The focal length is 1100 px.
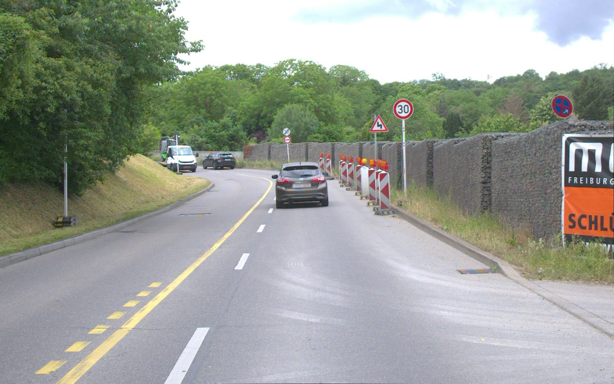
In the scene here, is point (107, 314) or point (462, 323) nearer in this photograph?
point (462, 323)

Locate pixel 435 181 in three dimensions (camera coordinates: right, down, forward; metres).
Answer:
(3.92, -0.21, 32.91)

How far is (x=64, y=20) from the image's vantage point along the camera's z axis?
2775 cm

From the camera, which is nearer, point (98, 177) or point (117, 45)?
point (117, 45)

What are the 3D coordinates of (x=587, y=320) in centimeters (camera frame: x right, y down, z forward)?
(277, 129, 1074)

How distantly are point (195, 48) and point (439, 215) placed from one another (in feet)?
29.0

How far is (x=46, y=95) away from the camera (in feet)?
81.6

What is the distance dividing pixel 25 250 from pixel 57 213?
967 cm

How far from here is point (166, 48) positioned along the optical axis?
30.3m

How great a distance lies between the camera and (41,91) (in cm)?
2413

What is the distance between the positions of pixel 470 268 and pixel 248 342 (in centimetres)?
701

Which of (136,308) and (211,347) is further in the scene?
(136,308)

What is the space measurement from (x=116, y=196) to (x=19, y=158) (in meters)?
11.4

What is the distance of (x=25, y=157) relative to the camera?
27.3m

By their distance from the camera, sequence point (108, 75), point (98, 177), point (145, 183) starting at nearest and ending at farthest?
point (108, 75), point (98, 177), point (145, 183)

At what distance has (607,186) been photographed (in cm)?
1507

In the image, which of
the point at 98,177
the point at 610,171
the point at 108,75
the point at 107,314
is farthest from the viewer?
the point at 98,177

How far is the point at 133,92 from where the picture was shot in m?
31.9

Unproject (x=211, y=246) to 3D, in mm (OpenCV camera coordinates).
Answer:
(-1831, 1147, 21539)

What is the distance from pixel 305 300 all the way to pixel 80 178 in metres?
21.5

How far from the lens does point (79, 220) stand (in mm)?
27526

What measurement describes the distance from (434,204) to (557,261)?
12.7 metres

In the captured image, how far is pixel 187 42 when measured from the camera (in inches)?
1288
